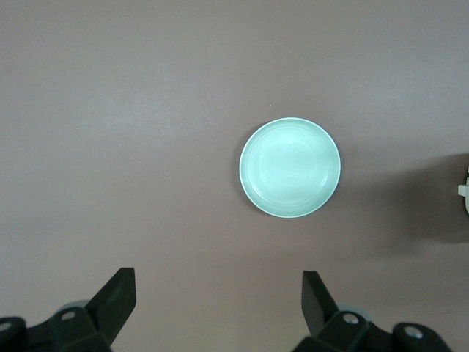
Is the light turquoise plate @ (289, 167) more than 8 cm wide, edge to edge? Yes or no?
Yes
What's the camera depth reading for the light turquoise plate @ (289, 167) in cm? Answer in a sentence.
The light turquoise plate @ (289, 167) is at a depth of 53.7 cm.
